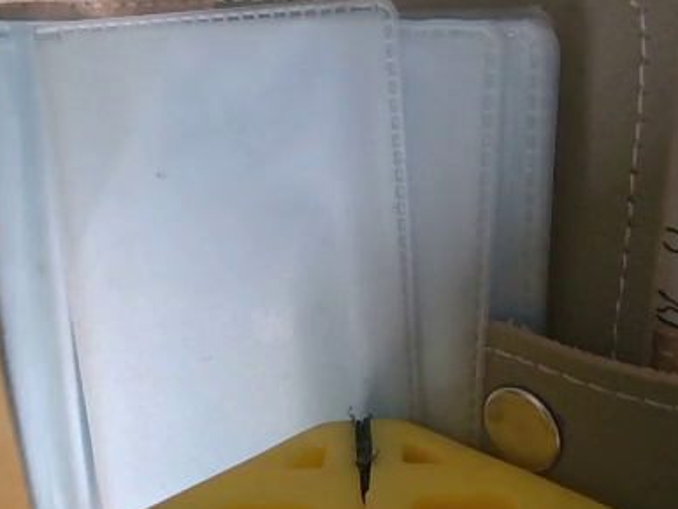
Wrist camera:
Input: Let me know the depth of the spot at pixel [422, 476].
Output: 7.6 centimetres.
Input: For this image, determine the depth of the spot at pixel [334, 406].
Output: 8.9 centimetres.
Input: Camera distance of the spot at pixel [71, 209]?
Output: 9.6 centimetres.
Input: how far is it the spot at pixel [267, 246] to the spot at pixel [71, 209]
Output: 3.1 centimetres.
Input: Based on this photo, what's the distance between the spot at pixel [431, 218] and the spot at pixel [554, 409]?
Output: 2.4 centimetres.
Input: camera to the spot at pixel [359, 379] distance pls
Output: 8.6 centimetres.
